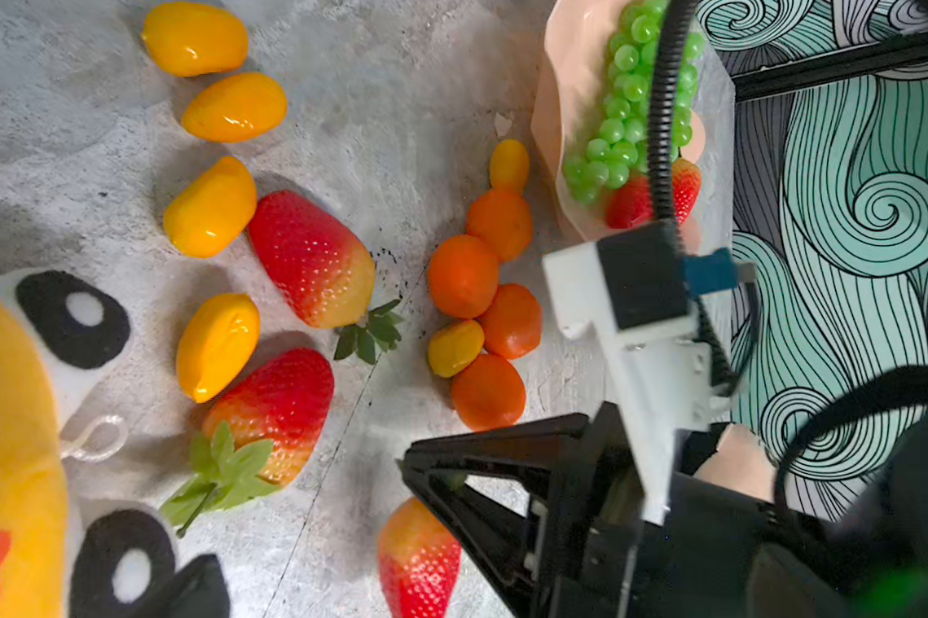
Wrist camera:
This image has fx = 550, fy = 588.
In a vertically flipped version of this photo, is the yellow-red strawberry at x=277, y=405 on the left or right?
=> Left.
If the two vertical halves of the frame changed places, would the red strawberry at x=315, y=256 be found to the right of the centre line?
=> Yes.
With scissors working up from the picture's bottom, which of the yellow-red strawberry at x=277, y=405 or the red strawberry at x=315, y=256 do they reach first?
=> The yellow-red strawberry.
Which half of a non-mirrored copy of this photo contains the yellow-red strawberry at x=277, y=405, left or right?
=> Left.
